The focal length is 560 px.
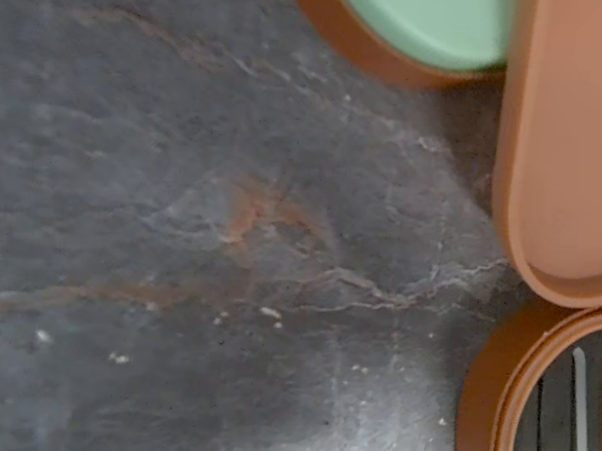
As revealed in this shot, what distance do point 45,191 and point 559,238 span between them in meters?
0.089

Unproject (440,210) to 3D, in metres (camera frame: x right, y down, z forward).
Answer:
(0.030, -0.004, 0.123)

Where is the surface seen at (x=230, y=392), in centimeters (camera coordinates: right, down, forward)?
(-1.2, 3.0, 11.7)

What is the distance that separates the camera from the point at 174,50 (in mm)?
112

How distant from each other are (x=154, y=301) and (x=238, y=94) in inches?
1.48

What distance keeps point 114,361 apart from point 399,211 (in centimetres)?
5.8

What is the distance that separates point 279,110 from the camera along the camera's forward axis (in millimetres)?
116

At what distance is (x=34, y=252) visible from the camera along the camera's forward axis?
110 mm

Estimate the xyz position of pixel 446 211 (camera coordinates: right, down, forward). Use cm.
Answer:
(3.2, -0.3, 12.3)

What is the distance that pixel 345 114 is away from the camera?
11.8 cm

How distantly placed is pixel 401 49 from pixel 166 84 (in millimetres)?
41

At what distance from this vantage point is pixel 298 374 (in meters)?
0.119

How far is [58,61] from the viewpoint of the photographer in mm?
109

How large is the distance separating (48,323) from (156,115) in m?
0.037

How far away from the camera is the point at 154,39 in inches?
4.38

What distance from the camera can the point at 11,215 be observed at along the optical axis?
109 millimetres

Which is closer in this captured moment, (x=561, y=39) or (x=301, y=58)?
(x=561, y=39)

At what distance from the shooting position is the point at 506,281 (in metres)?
0.127
